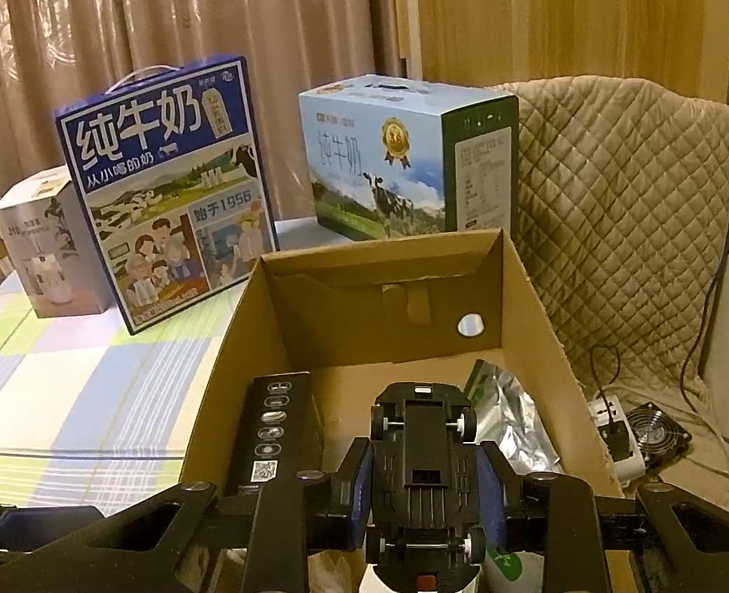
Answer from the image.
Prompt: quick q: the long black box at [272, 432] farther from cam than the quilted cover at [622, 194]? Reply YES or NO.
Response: NO

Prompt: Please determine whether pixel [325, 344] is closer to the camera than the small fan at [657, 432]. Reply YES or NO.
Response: YES

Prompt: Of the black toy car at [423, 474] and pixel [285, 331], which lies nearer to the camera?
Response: black toy car at [423, 474]

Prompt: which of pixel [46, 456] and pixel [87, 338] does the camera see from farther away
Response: pixel [87, 338]

